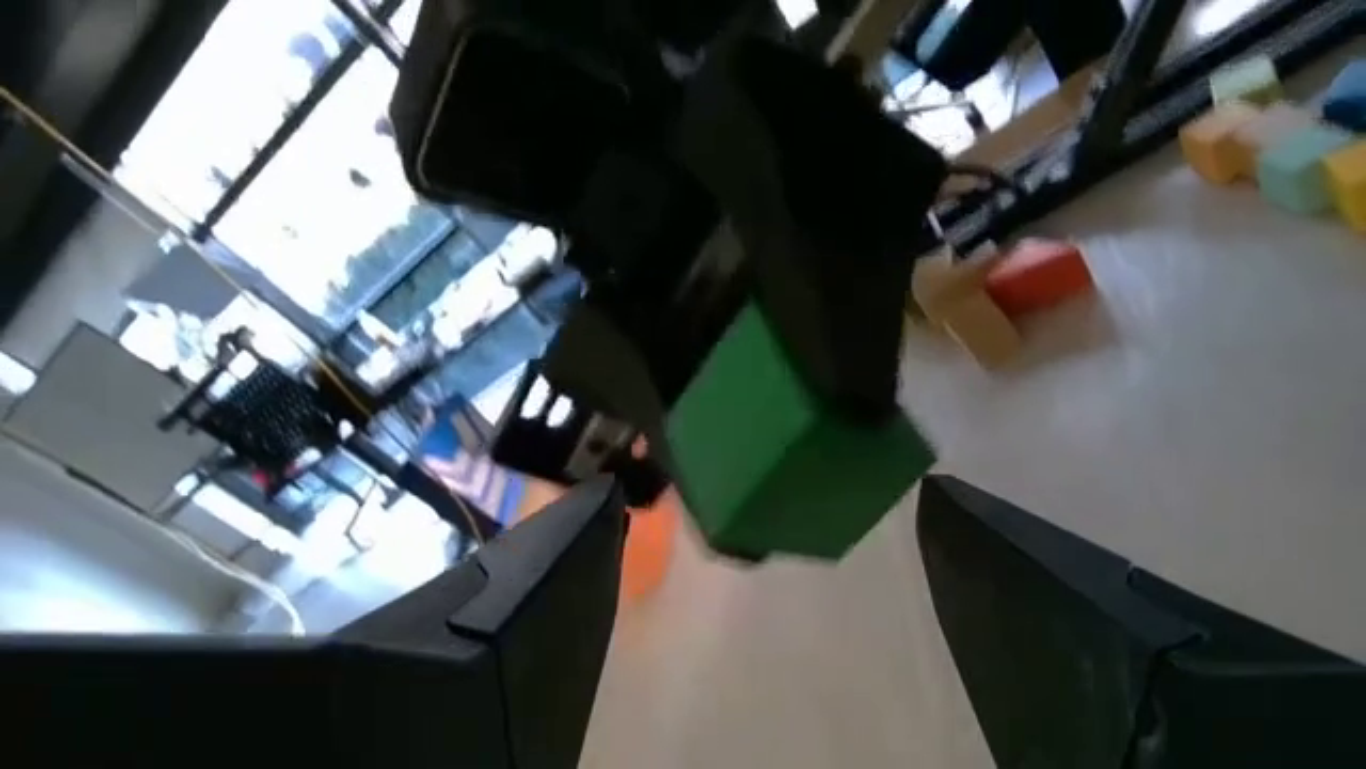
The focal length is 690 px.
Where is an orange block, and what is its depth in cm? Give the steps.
Pixel: (1040, 274)
Opposite edges: (1020, 242), (1050, 306)
Apparent size = sqrt((1050 - 1020)^2 + (306 - 242)^2) = 71 px
Physical size ≈ 4.4 cm
Depth = focal length * physical size / apparent size = 690 * 4.4 / 71 = 42.8 cm
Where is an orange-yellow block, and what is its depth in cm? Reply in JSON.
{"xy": [1206, 135], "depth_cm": 39.8}
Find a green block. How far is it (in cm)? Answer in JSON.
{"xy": [795, 477], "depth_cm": 10.8}
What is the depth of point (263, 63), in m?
2.851
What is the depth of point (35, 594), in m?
3.447
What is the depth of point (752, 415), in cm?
11.3
